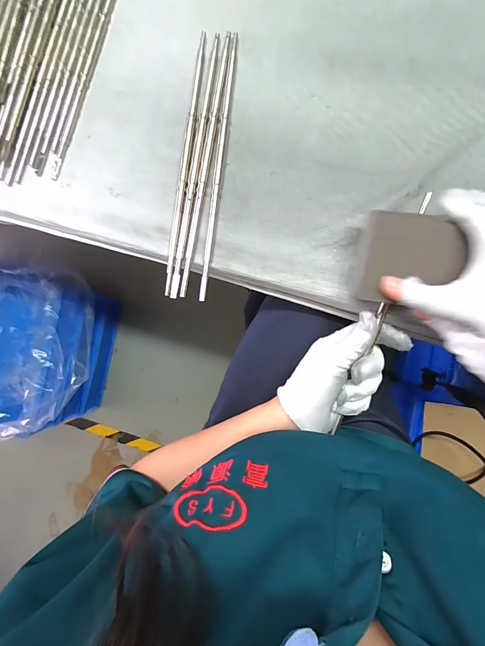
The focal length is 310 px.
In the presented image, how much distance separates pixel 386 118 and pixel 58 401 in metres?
0.837

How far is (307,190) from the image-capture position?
0.969 ft

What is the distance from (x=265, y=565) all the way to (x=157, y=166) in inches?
13.25

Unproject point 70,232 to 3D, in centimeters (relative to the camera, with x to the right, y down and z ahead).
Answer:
(-17.8, -9.4, 32.5)

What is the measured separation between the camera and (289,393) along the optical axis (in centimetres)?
29.3

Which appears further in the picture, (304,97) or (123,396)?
(123,396)

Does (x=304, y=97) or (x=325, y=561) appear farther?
(x=304, y=97)

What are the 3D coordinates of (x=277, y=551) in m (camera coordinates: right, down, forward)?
(0.020, 0.131, 0.181)

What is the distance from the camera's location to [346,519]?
0.191 metres

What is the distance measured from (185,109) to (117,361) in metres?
0.932

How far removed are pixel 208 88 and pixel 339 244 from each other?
20.0 centimetres

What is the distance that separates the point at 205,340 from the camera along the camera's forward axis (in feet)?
3.723

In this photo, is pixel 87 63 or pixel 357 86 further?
pixel 87 63

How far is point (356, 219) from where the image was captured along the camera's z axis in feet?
0.937

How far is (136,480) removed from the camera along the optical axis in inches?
11.47

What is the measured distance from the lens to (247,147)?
305 mm

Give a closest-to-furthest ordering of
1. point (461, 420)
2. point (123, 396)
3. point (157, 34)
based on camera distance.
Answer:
point (157, 34), point (461, 420), point (123, 396)

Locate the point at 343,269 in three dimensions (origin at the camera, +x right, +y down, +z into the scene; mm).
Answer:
(92, -49, 286)

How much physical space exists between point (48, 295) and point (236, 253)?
2.219 feet

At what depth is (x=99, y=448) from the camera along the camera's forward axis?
3.614 feet

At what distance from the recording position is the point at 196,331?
3.704 feet

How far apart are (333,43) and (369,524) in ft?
1.314

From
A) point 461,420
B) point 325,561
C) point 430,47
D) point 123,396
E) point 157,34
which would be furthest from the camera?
point 123,396
